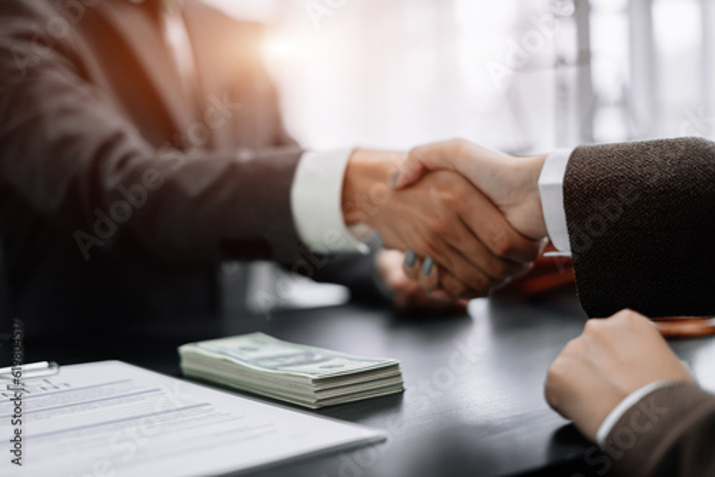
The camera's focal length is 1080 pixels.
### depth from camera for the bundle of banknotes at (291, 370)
64.2 centimetres.

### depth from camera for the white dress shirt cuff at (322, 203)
87.6 centimetres.

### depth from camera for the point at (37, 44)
104.4 centimetres.

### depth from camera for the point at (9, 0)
104.2 centimetres.

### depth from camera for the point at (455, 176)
85.5 centimetres.

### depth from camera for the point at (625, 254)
67.9 centimetres.

